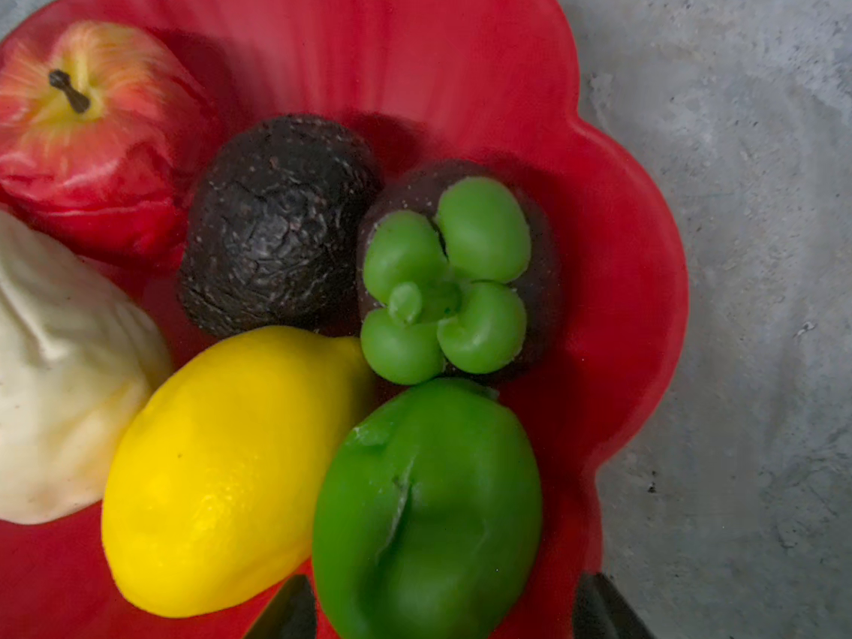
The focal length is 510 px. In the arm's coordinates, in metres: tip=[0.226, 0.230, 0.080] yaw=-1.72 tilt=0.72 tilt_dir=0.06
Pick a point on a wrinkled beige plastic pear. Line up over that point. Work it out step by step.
Wrinkled beige plastic pear: at (6, 362)
Spot straight below the gripper: (445, 588)
Offset right in the picture ≈ -0.108 m
Offset up in the picture ≈ 0.045 m
Picture right, in the arm's axes = (cos(yaw), sin(yaw)) = (cos(-1.72), sin(-1.72)) = (-0.149, -0.989)
Picture up, in the arm's axes = (-sin(yaw), cos(yaw)) = (0.989, -0.149)
Move = offset right * picture right + offset up * picture up = -0.108 * (-0.149, -0.989) + 0.045 * (0.989, -0.149) = (0.061, 0.100) m
Goal = tip + move = (0.226, 0.230) + (0.061, 0.100) = (0.287, 0.330) m
Distance to move = sqrt(0.061^2 + 0.100^2) = 0.117 m
Lined up before moving (within 0.02 m)? 0.117 >= 0.02, so no
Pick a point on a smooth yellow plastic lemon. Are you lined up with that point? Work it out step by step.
Smooth yellow plastic lemon: at (224, 471)
Spot straight below the gripper: (445, 588)
Offset right in the picture ≈ -0.054 m
Offset up in the picture ≈ 0.020 m
Picture right, in the arm's axes = (cos(yaw), sin(yaw)) = (cos(-1.72), sin(-1.72)) = (-0.149, -0.989)
Picture up, in the arm's axes = (-sin(yaw), cos(yaw)) = (0.989, -0.149)
Move = offset right * picture right + offset up * picture up = -0.054 * (-0.149, -0.989) + 0.020 * (0.989, -0.149) = (0.028, 0.050) m
Goal = tip + move = (0.226, 0.230) + (0.028, 0.050) = (0.254, 0.280) m
Distance to move = sqrt(0.028^2 + 0.050^2) = 0.057 m
Lined up (within 0.02 m)? 0.057 >= 0.02, so no
